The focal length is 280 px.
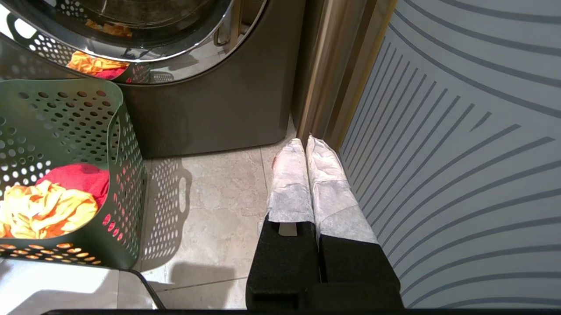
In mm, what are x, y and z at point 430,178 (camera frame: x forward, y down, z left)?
(206, 16, -109)

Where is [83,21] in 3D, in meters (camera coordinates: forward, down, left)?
(0.528, -0.255, 0.374)

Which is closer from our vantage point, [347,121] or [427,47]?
[427,47]

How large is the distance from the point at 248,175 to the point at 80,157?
1.528 feet

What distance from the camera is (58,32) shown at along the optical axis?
52.3 centimetres

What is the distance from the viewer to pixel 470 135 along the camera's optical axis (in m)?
0.168

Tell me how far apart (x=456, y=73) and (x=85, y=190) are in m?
0.711

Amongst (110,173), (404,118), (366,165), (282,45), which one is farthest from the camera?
(282,45)

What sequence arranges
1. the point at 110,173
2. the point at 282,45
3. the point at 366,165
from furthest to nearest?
1. the point at 282,45
2. the point at 110,173
3. the point at 366,165

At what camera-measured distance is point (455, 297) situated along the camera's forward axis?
0.630ft

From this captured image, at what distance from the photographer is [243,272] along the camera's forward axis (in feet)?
2.297

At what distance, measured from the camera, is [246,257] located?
722 mm

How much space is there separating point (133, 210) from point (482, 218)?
2.193ft

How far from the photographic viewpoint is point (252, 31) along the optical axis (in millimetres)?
591

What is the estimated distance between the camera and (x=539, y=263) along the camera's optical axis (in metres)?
0.135

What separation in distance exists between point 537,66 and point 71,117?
0.829 m

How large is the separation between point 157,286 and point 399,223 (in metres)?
0.622

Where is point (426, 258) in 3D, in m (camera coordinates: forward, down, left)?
(0.219, 0.079, -0.113)

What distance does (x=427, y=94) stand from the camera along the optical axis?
20.2cm

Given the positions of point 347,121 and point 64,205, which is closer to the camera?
point 347,121

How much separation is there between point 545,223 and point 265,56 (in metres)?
0.605

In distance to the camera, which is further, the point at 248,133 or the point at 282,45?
the point at 248,133

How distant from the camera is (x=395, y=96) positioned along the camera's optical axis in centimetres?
24.5
